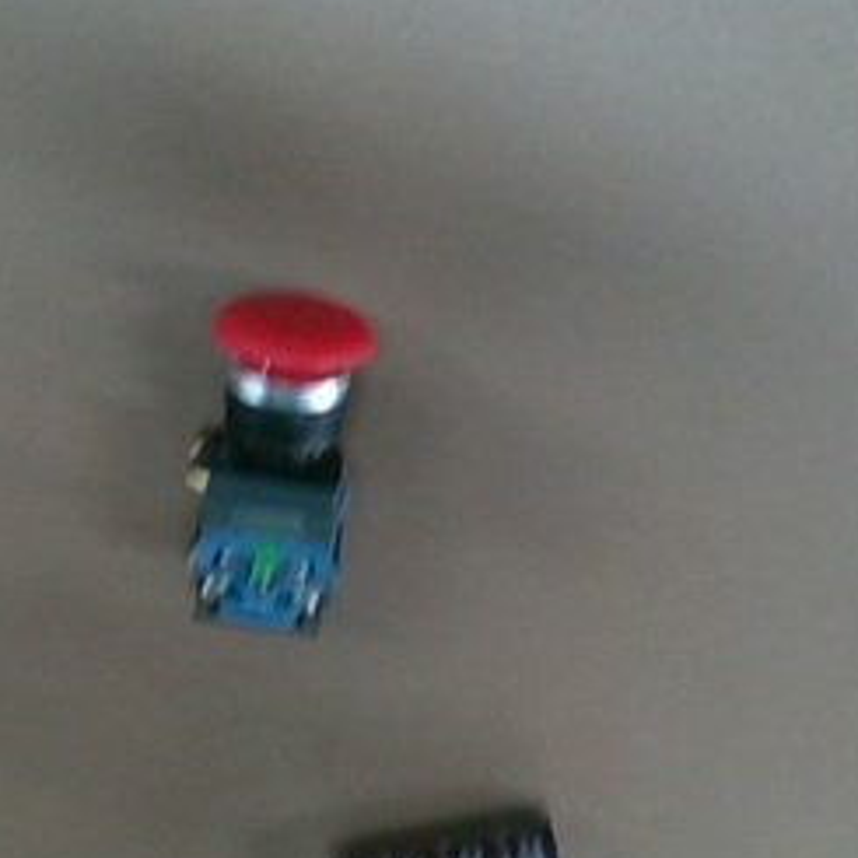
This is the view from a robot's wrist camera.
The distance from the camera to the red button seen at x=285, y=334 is 31.5cm.
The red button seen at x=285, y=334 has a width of 3.8cm.
